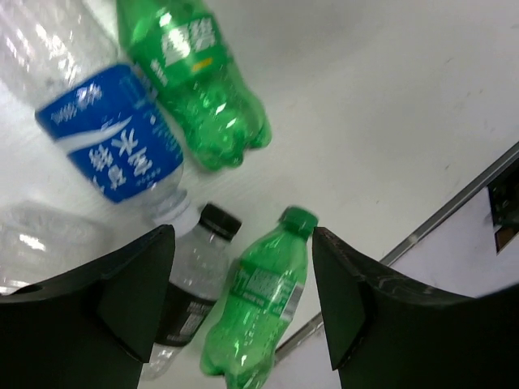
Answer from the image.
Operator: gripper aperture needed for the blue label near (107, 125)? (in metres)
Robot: 0.057 metres
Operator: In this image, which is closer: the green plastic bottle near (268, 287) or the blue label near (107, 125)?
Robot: the blue label
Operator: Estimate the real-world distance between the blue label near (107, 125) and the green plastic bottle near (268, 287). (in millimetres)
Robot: 164 millimetres
